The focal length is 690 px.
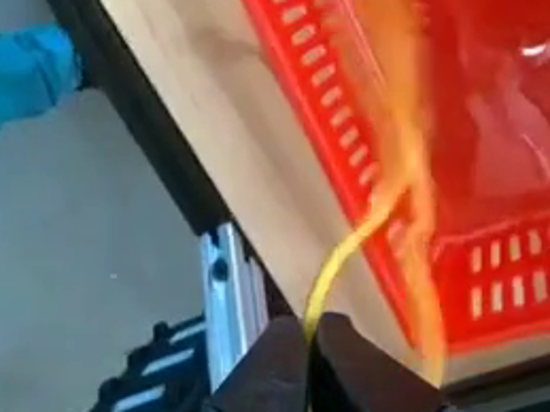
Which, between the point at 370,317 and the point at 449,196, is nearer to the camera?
the point at 449,196

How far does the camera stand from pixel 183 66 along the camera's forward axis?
0.279 metres

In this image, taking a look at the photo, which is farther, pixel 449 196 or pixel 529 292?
pixel 449 196

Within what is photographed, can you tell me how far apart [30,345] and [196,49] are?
142.1 cm

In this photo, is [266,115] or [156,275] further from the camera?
[156,275]

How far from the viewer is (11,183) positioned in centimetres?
137.5

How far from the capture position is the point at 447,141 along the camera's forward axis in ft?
0.831

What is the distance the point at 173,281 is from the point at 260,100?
1.083 meters

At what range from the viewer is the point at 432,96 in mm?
249

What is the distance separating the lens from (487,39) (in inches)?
9.33

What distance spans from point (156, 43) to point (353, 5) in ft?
0.271

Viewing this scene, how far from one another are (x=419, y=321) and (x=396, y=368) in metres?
0.147

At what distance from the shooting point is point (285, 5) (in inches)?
8.37

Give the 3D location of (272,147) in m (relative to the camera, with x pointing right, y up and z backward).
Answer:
(-0.001, 0.023, -0.280)

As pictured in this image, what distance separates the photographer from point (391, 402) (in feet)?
0.242

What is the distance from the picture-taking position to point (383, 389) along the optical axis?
0.077 meters

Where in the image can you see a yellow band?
(374, 207)

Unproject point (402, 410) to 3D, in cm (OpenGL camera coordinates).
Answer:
(1.3, -2.1, -7.1)
